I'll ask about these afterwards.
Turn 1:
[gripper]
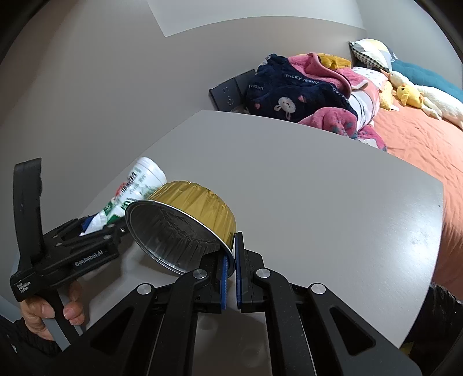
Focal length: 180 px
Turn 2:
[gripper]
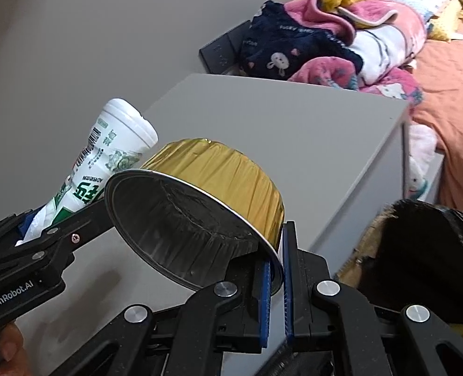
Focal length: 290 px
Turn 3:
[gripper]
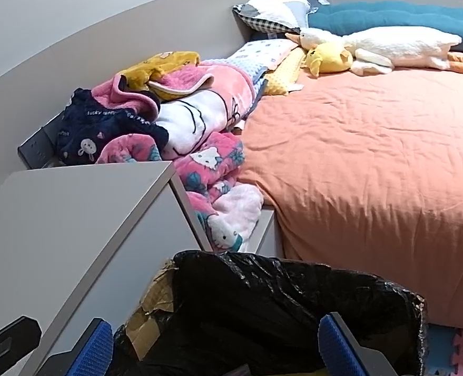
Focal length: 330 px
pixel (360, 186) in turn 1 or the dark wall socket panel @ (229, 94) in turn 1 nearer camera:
pixel (360, 186) in turn 1
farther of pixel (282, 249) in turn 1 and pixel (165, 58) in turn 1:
pixel (165, 58) in turn 1
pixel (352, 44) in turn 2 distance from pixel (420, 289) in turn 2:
54.1cm
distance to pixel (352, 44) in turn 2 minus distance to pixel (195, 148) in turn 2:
45.6cm
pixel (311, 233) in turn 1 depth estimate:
12.7cm
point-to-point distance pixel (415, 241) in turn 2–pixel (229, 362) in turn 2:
26.1cm
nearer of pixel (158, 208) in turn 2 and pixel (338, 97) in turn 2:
pixel (158, 208) in turn 2
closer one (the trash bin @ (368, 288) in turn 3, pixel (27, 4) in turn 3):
the trash bin @ (368, 288) in turn 3
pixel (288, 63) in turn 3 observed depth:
136.7cm
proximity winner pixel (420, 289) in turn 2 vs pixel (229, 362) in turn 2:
pixel (229, 362) in turn 2
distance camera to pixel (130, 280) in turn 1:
15.3cm
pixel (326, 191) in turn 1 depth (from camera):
14.6cm
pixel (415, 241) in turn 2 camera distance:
30.1cm
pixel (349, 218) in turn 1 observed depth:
12.2cm
